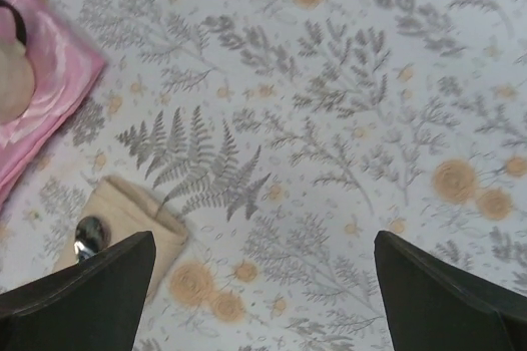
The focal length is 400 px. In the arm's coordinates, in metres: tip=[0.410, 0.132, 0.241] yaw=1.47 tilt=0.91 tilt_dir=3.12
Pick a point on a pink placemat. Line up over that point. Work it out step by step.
Pink placemat: pixel (67, 65)
Where the gripper would land: (291, 219)
Error right in the picture ≈ -0.210 m
Error up in the picture ≈ 0.144 m
Picture right, in the arm's axes = (cos(yaw), sin(yaw)) = (cos(1.47), sin(1.47)) = (0.101, 0.995)
Picture up, in the arm's axes = (-sin(yaw), cos(yaw)) = (-0.995, 0.101)
Move = error right × picture right + error up × picture up = -0.210 × (0.101, 0.995) + 0.144 × (-0.995, 0.101) = (-0.164, -0.194) m
Goal = tip + move = (0.410, 0.132) + (-0.164, -0.194) = (0.246, -0.062) m
Length of the move = √((-0.164)² + (-0.194)²) = 0.254 m
Lined up to begin with (within 0.02 m)? 0.254 ≥ 0.02, so no
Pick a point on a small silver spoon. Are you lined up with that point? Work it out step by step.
Small silver spoon: pixel (91, 238)
Where the gripper would land: (291, 219)
Error right in the picture ≈ -0.181 m
Error up in the picture ≈ -0.018 m
Picture right, in the arm's axes = (cos(yaw), sin(yaw)) = (cos(1.47), sin(1.47)) = (0.101, 0.995)
Picture up, in the arm's axes = (-sin(yaw), cos(yaw)) = (-0.995, 0.101)
Move = error right × picture right + error up × picture up = -0.181 × (0.101, 0.995) + (-0.018) × (-0.995, 0.101) = (0.000, -0.182) m
Goal = tip + move = (0.410, 0.132) + (0.000, -0.182) = (0.410, -0.050) m
Length of the move = √(0.000² + (-0.182)²) = 0.182 m
Lined up (within 0.02 m)? 0.182 ≥ 0.02, so no
